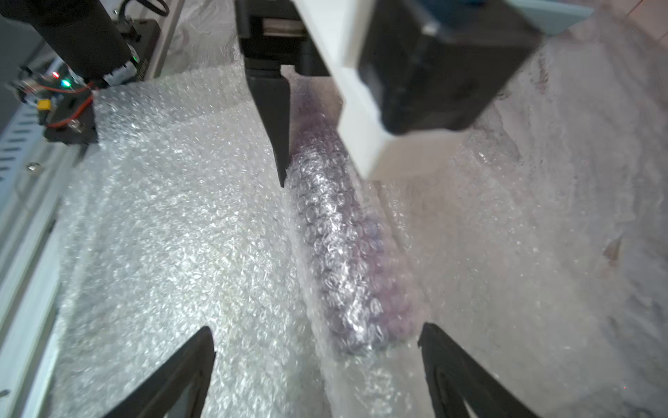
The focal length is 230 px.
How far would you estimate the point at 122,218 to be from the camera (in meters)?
0.198

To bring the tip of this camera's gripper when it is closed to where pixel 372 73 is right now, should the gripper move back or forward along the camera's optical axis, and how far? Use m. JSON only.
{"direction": "back", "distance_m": 0.030}

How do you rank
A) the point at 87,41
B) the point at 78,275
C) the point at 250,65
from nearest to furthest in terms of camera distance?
the point at 250,65 → the point at 78,275 → the point at 87,41

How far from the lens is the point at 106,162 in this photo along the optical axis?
22.2cm

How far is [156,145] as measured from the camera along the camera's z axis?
9.20 inches

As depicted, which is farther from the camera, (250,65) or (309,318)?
(309,318)

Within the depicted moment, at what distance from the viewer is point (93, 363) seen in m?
0.153

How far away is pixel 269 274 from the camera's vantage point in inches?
7.16

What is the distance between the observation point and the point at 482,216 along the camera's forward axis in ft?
0.698

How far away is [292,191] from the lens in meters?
0.168

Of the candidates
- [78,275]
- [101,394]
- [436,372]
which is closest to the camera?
[436,372]

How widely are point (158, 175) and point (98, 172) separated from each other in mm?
56

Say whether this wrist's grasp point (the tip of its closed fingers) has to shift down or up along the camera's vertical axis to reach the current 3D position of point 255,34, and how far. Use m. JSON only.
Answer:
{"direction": "up", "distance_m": 0.127}

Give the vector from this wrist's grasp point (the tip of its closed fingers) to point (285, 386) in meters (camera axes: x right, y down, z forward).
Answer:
(-0.023, 0.058, 0.056)

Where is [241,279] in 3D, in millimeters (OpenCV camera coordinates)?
(-61, 52, 179)

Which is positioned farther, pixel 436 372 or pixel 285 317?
pixel 285 317

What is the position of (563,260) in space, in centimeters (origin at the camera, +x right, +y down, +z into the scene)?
(20.6, 4.3, 19.7)

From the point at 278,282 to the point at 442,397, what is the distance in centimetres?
12.3

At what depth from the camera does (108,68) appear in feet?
0.803

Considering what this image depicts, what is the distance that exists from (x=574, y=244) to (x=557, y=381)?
111 millimetres

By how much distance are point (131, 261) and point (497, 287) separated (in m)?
0.289

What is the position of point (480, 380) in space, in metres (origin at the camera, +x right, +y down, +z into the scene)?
(0.044, 0.045, 0.065)

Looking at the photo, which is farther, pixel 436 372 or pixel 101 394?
pixel 101 394

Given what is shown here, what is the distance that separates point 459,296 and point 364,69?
0.178m

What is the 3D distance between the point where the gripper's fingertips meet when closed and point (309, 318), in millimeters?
77

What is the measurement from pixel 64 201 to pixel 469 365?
11.93 inches

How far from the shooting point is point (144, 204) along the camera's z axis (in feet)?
0.671
